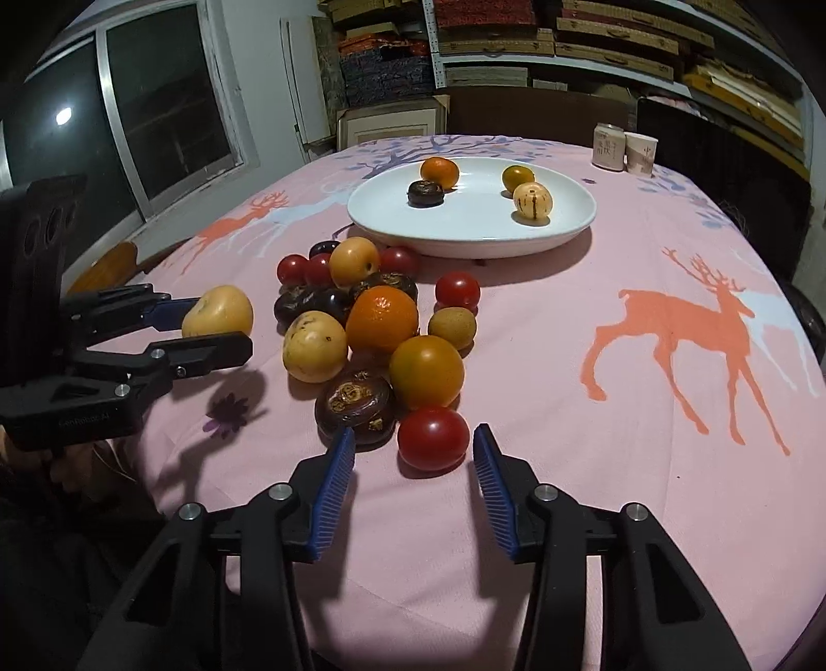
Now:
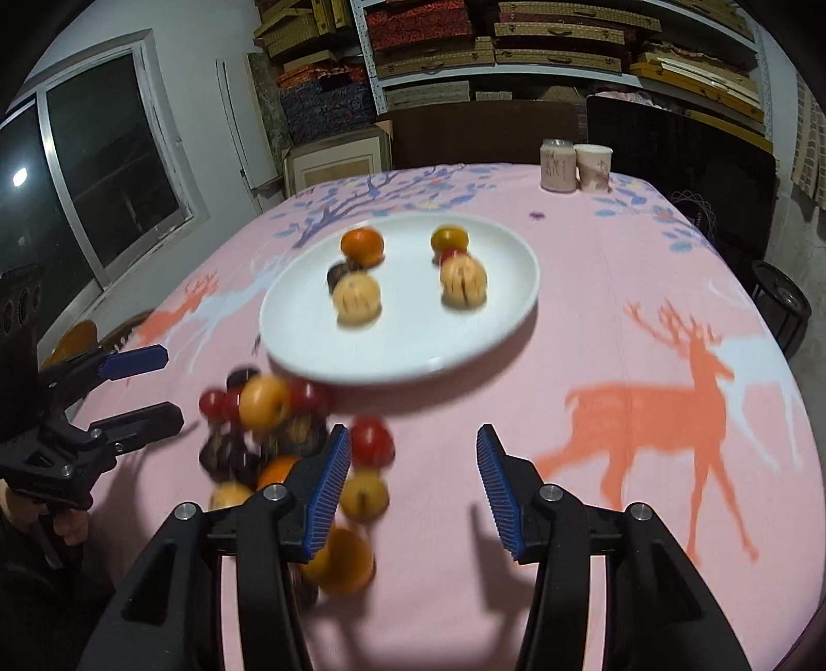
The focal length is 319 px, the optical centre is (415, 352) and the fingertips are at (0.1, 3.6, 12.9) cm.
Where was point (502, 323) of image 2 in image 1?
[564, 232]
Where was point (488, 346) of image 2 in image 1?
[554, 242]
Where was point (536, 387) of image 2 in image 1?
[593, 283]
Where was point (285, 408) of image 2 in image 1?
[375, 265]
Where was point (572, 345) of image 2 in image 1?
[620, 264]
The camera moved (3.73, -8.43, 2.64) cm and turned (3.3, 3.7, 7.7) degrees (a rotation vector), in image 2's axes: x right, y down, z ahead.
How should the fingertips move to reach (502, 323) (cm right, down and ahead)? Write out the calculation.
Same point in image 1: (564, 232)
Lens distortion: too large to triangulate
Depth by eye ≈ 22.9 cm
Right of the camera ≈ 6.4 cm
Down from the camera ≈ -2.1 cm
From the fingertips = (right, down, depth) − fingertips = (6.4, -2.1, 22.9) − (0.1, 3.6, 12.9) = (6.3, -5.7, 10.0) cm
If I closed now, would that point be between the fingertips? no
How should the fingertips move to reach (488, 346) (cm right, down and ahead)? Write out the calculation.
Same point in image 1: (554, 242)
Lens distortion: too large to triangulate
Depth by eye ≈ 19.7 cm
Right of the camera = (x − centre x) × depth / focal length = (488 − 415) × 19.7 / 319 = 4.5 cm
Down from the camera = (y − centre y) × depth / focal length = (346 − 352) × 19.7 / 319 = -0.4 cm
From the fingertips = (right, down, depth) − fingertips = (4.5, -0.4, 19.7) − (0.1, 3.6, 12.9) = (4.4, -4.0, 6.8) cm
If I closed now, would that point be between the fingertips? no
